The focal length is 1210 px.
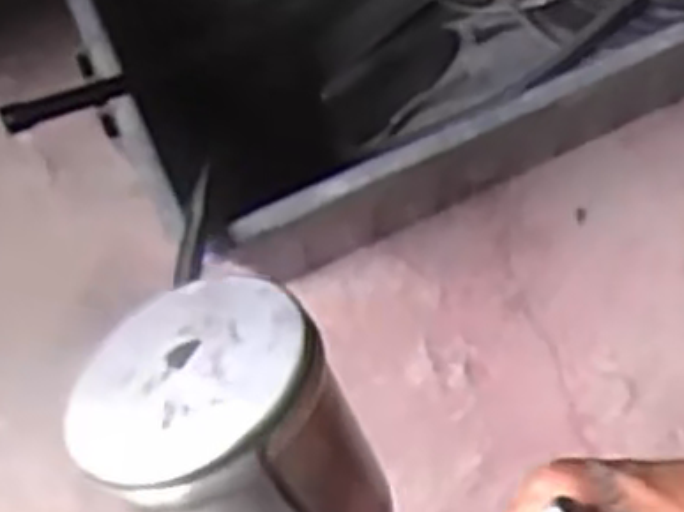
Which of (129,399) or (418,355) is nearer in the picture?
(129,399)

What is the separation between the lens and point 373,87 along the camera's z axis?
3.634 feet

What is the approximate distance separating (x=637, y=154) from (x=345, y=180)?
358 mm

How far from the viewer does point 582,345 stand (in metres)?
1.059

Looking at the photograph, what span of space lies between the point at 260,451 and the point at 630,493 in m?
0.126

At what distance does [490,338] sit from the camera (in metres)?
1.087

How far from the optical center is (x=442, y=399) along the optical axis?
107.7 cm

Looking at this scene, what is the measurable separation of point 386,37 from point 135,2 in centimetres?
22.5

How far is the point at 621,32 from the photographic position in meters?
1.097

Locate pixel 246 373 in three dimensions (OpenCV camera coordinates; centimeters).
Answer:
(-2.8, 3.6, 38.5)

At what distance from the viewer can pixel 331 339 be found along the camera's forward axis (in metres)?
1.090

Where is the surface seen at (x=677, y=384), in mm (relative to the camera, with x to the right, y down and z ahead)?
(290, 112, 1035)

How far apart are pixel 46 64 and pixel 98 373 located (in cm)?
84.6

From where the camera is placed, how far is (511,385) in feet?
3.533

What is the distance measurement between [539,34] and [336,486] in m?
0.800

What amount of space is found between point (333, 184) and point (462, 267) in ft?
0.864

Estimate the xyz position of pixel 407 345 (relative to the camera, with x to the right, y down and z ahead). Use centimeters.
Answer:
(5.9, 7.9, 108.8)

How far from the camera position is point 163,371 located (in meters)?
0.393

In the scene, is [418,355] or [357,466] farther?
[418,355]

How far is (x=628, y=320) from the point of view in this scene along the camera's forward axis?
1060 millimetres
